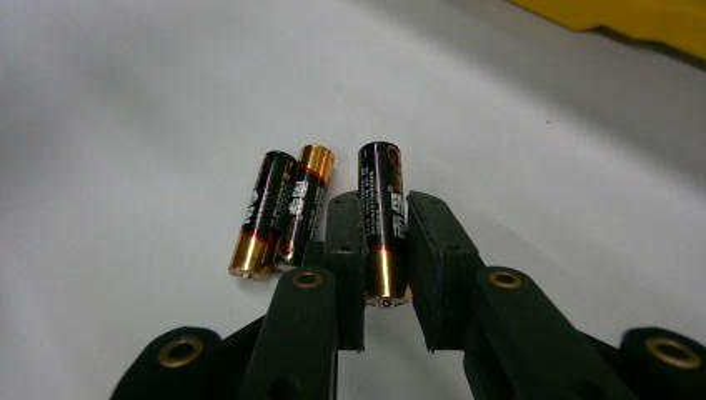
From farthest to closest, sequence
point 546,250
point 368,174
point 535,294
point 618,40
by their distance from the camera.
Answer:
1. point 618,40
2. point 546,250
3. point 368,174
4. point 535,294

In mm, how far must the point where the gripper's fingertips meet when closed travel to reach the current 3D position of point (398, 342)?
40

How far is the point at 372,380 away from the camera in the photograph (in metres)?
0.112

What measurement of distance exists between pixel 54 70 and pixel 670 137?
0.303 metres

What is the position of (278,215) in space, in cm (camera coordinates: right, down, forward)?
(-2.6, 0.6, 13.0)

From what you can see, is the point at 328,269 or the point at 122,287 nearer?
the point at 328,269

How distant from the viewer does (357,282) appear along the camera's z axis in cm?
7.4

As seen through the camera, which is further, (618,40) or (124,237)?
(618,40)

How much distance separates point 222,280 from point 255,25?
145mm

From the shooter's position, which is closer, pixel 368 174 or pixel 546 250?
pixel 368 174

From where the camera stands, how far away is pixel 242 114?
171 millimetres

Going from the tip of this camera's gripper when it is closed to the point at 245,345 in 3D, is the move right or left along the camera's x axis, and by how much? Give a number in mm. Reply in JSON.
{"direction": "left", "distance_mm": 28}

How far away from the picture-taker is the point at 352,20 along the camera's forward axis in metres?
0.195

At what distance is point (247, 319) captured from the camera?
125mm

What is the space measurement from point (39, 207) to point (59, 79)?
0.278 ft

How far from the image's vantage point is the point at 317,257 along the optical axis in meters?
0.085

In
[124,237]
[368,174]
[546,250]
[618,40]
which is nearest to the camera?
[368,174]

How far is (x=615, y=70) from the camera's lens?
0.160 meters

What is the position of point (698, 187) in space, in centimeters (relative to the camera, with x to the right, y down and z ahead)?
(12.5, -0.4, 13.0)

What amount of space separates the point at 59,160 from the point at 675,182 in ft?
0.854

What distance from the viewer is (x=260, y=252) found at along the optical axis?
4.90 inches

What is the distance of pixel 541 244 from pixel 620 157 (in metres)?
0.051

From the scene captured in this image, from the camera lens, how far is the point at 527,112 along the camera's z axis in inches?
6.07

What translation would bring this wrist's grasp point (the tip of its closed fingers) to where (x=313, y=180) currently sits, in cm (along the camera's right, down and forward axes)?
(-2.3, -1.4, 2.2)

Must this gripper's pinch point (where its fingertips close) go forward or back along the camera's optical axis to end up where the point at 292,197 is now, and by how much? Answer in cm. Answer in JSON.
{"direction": "forward", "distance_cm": 1.8}

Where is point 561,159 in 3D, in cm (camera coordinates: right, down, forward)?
(8.3, -1.6, 14.2)

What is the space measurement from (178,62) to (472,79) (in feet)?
0.500
